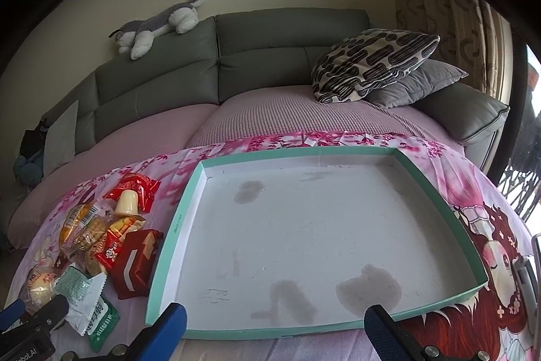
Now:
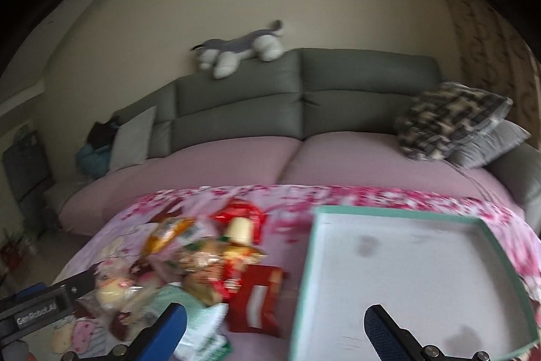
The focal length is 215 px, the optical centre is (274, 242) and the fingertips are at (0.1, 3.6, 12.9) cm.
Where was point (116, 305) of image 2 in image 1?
[44, 299]
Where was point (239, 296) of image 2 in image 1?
[117, 264]
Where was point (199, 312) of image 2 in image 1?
[81, 284]
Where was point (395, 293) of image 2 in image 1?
[276, 236]
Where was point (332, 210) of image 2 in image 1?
[214, 163]
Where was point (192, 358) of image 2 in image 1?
[85, 328]
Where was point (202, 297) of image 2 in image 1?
[95, 271]
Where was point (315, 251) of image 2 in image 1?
[188, 205]
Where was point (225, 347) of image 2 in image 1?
[110, 314]
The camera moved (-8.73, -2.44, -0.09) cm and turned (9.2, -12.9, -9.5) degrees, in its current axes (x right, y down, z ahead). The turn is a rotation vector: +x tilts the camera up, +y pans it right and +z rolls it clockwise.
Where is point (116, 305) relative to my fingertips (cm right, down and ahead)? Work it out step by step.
Match in image 1: (44, 299)
Lens distortion: too large to triangulate
Depth by eye ≈ 22.2 cm
Right of the camera ≈ -21.2 cm
Down from the camera ≈ 8.5 cm
From the fingertips = (right, down, depth) - fingertips = (-21.2, 8.5, 22.2) - (0.1, 3.6, 12.9) = (-21.3, 4.9, 9.3) cm
Is that point where the fingertips would close? no
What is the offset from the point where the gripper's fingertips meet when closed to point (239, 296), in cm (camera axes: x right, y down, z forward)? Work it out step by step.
Match in image 1: (117, 264)
Lens distortion: too large to triangulate
Depth by eye ≈ 20.6 cm
Right of the camera ≈ -3.4 cm
Down from the camera ≈ 5.4 cm
From the fingertips = (right, down, depth) - fingertips = (-3.4, 5.4, 20.6) - (0.1, 3.6, 12.9) = (-3.5, 1.8, 7.7) cm
Is that point where the fingertips would close? no
